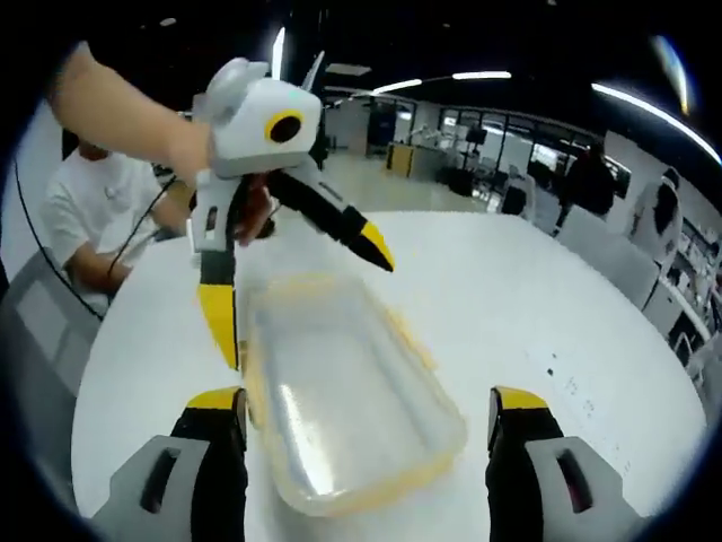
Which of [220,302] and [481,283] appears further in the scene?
[481,283]

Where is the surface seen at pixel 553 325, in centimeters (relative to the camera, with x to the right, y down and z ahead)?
(30.1, 7.7, 28.8)

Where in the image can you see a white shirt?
[90, 204]

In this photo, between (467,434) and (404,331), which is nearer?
(467,434)

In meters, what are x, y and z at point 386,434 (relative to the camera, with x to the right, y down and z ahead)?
(0.018, 0.129, 0.166)

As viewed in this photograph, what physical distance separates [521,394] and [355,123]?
5.607 meters

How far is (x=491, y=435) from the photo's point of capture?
7.5 cm

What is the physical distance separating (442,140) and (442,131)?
225 mm

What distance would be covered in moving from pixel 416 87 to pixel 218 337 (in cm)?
596.3

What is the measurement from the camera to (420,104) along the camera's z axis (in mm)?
4221

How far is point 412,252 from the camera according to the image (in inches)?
16.79

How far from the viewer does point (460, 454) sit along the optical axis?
0.148 metres

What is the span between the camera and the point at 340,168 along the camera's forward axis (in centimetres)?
429.0

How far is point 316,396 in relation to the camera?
0.190 meters

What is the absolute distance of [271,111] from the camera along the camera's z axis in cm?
11.9

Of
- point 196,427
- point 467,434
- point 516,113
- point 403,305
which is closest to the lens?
point 196,427

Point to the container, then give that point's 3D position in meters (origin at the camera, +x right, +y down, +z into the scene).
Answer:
[350, 396], at (-0.013, 0.106, 0.194)

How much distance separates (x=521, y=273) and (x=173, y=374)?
0.580m

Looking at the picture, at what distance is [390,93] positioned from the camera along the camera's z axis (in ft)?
13.606
